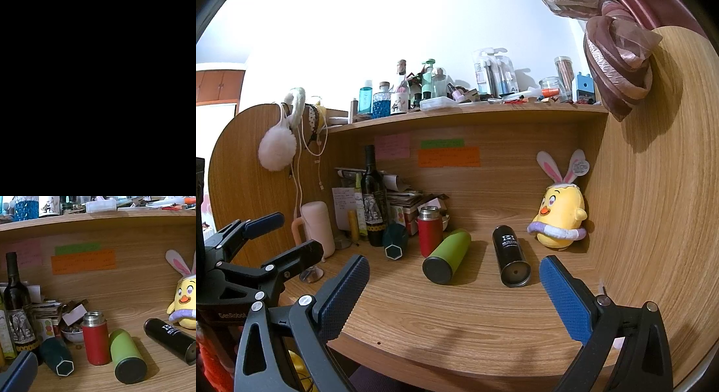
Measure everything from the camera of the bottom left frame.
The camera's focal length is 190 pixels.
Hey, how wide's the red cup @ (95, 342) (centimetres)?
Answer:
6.0 centimetres
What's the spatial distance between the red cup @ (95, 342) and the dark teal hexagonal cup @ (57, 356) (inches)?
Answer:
3.8 inches
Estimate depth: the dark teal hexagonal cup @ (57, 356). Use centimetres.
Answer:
41.4 centimetres
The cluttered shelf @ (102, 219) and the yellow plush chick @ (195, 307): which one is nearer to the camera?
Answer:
The cluttered shelf
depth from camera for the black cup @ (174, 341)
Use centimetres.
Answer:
45.1 centimetres
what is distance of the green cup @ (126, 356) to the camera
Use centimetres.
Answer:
37.8 centimetres
